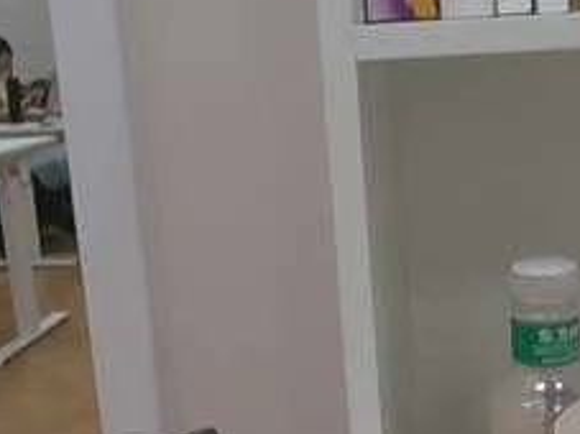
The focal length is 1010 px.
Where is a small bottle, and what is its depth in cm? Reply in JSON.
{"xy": [532, 396], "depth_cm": 57.9}
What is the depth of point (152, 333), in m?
0.821
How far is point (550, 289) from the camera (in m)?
0.569
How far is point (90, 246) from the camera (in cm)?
80.9
